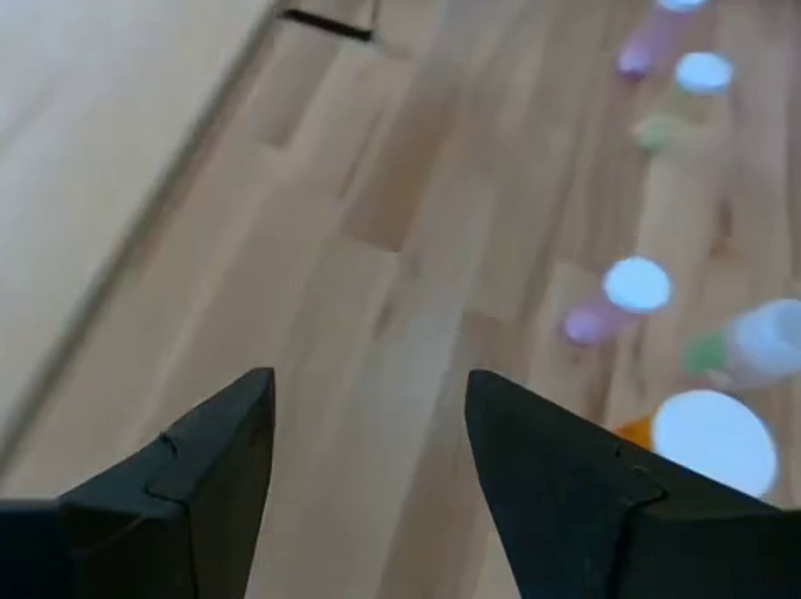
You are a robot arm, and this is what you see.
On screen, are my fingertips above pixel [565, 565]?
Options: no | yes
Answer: yes
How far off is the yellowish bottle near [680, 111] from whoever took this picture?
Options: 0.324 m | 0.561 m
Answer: 0.324 m
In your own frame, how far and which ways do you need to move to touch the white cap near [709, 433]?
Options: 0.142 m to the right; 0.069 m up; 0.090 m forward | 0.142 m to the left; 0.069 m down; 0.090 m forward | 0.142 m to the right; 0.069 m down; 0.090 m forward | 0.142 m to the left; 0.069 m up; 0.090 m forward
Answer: 0.142 m to the right; 0.069 m down; 0.090 m forward
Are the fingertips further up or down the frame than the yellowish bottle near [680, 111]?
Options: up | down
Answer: down
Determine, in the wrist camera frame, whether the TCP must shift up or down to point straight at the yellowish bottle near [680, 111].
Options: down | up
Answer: up
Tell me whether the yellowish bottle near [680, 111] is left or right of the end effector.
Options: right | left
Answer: right
